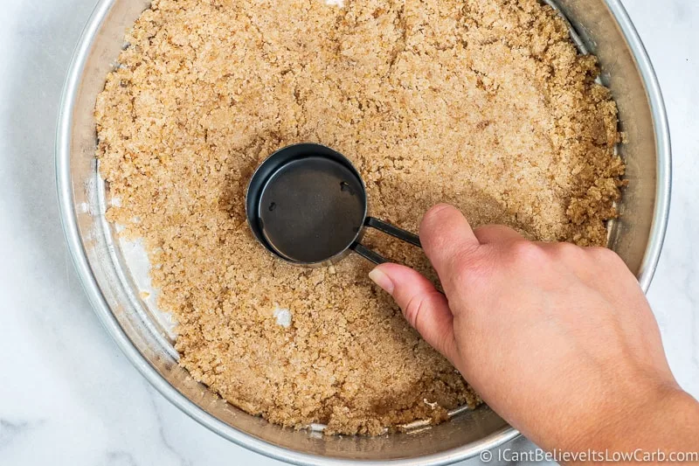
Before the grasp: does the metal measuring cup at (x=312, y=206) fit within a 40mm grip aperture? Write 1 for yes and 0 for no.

0

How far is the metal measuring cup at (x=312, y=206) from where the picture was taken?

344mm

